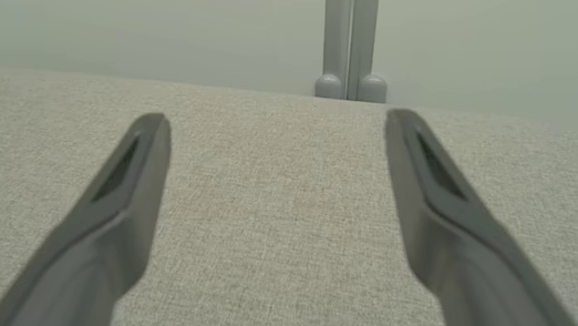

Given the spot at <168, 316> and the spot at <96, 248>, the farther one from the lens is the spot at <168, 316>.
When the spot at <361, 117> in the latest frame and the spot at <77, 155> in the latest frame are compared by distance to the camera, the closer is the spot at <77, 155> in the latest frame.
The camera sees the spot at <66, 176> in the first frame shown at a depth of 0.334 meters.
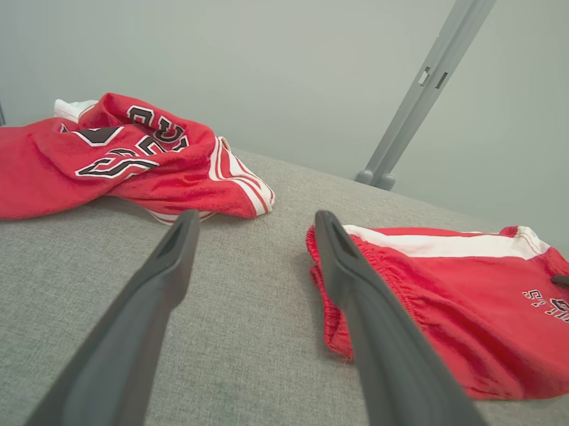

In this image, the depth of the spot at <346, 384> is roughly 0.193 meters.
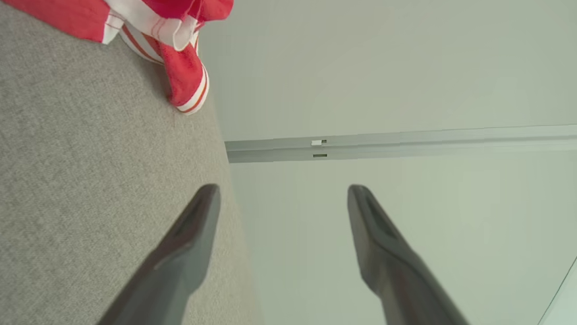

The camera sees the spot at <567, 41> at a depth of 0.603 meters.
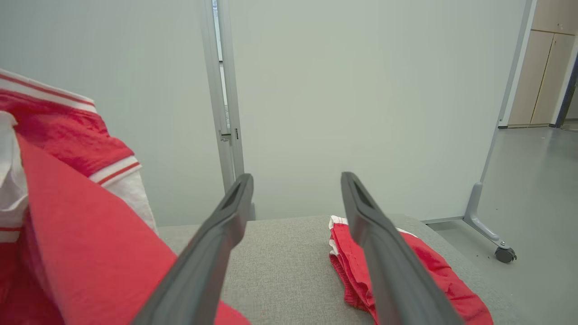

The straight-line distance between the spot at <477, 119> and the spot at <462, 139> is 0.085 meters.
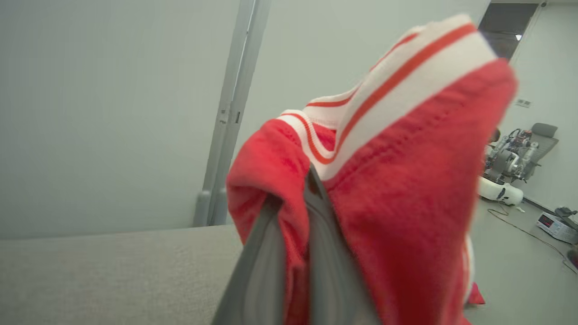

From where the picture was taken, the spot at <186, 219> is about 0.634 meters away.
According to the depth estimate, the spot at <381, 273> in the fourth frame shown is 0.066 meters from the camera.
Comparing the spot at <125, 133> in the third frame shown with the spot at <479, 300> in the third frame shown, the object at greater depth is the spot at <479, 300> in the third frame shown.
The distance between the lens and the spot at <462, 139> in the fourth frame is 0.770 meters.
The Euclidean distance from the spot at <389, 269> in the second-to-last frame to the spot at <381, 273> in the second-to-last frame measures 0.003 meters.
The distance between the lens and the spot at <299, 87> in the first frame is 0.755 meters.
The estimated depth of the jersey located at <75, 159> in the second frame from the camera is 0.212 meters.
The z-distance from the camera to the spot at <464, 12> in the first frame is 0.678 meters.
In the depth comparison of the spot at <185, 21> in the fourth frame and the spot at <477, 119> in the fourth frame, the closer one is the spot at <185, 21> in the fourth frame.
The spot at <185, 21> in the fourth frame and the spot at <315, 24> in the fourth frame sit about 0.348 meters from each other.
